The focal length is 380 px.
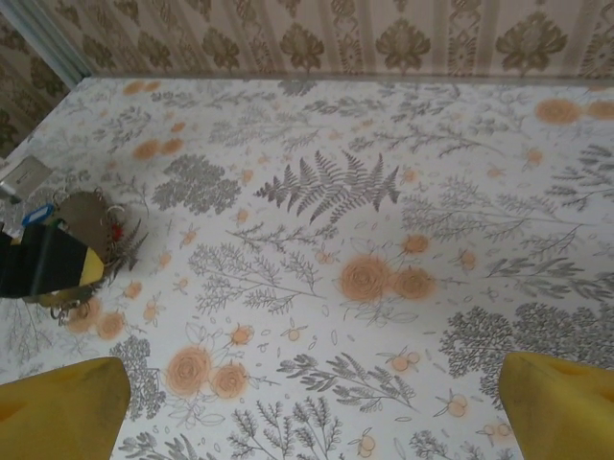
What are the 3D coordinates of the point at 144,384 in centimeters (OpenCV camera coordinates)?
(-14.5, 13.6, 32.6)

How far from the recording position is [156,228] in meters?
0.429

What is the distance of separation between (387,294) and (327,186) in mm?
139

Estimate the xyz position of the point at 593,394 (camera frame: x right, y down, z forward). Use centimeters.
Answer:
(5.2, 3.0, 6.8)

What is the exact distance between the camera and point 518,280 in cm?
29.7

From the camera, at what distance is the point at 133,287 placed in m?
0.389

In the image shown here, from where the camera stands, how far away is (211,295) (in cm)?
36.0

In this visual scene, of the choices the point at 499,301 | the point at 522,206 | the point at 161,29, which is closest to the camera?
the point at 499,301

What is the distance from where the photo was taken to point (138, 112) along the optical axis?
578 mm

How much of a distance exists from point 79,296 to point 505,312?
16.04 inches

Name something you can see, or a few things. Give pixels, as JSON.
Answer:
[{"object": "keyring", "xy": [84, 214]}]

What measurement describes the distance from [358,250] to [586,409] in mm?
282

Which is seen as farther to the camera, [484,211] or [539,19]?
[539,19]

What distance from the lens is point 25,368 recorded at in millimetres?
367

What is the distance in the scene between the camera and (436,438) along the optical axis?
9.94 inches

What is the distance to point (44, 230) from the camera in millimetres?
311

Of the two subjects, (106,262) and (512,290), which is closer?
(512,290)

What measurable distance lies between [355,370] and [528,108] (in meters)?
0.324
